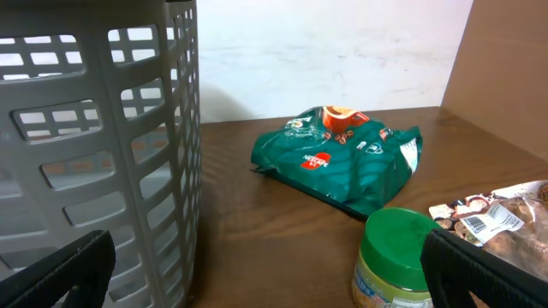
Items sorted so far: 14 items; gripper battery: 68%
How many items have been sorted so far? So far, 14 items have been sorted.
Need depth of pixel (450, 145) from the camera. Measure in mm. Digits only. 525
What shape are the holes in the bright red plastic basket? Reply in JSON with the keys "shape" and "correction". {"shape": "roughly rectangular with rounded corners", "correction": "the basket is grey, not bright red"}
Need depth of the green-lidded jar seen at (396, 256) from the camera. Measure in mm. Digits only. 203
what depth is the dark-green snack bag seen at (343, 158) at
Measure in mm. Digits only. 362
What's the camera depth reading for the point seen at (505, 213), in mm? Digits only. 303
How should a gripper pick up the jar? Grip its sides and keep it upright.
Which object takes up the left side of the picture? It is a plastic basket with rows of openings in its sides.
